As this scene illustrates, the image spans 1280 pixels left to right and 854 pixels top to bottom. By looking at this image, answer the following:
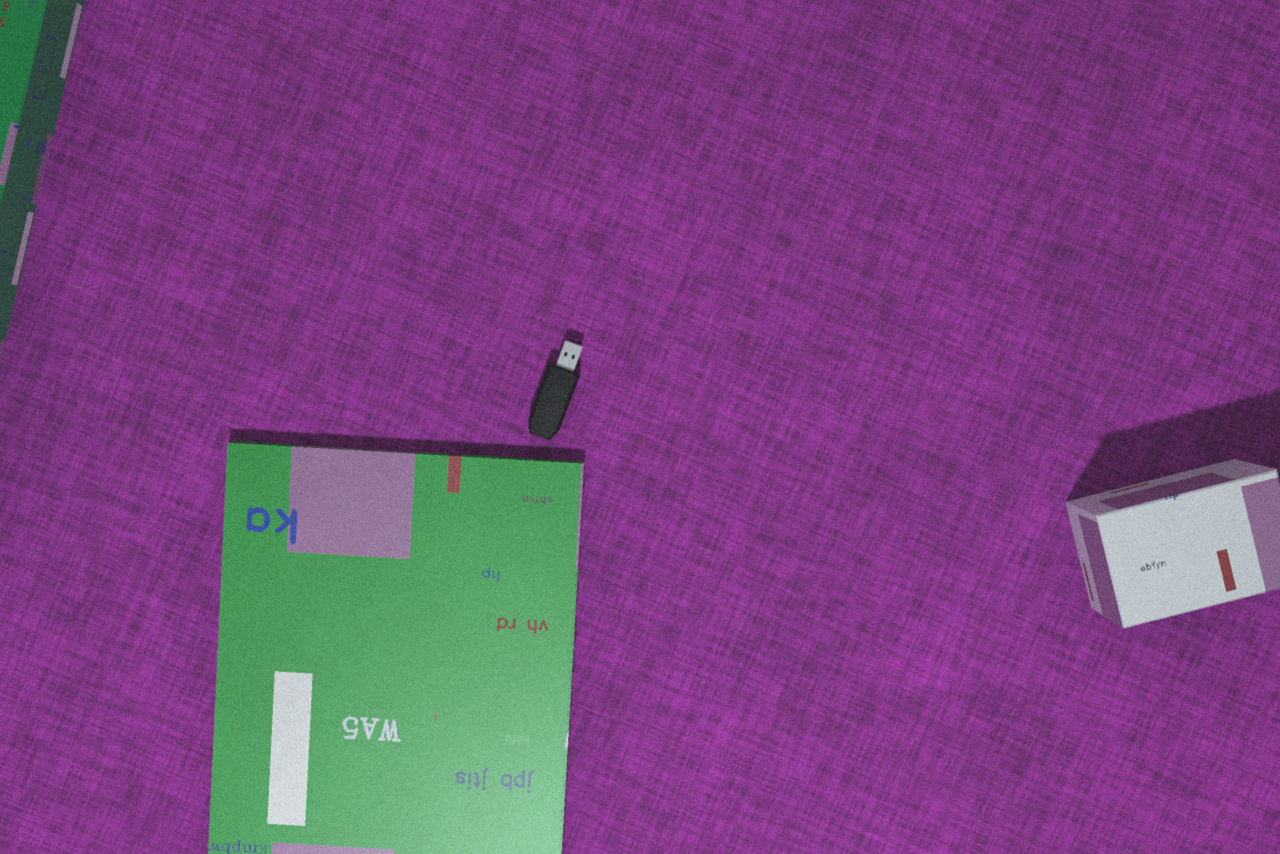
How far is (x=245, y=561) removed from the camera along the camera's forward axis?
0.876 meters

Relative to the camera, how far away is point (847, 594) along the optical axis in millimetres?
889

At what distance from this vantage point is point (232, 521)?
2.871 feet

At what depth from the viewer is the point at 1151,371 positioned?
0.883 meters

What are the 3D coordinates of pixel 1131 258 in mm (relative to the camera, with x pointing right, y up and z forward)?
(217, 74, 881)

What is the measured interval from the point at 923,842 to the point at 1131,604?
15.2 centimetres

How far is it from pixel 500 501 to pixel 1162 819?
1.080ft

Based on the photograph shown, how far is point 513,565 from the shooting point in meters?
0.876

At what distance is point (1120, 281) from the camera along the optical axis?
34.69 inches

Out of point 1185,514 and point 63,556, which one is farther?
point 63,556

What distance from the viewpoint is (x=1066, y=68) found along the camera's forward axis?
2.874 feet

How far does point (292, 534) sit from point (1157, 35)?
0.439 meters

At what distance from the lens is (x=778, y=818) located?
89.4 centimetres

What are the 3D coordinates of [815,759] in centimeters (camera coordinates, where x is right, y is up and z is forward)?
(7.9, -14.9, 89.3)

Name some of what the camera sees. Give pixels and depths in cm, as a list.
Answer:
- plug [555,393]: 87.1 cm

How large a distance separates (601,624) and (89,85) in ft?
1.075

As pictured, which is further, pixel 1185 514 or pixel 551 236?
pixel 551 236

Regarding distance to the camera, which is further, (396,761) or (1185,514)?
(396,761)
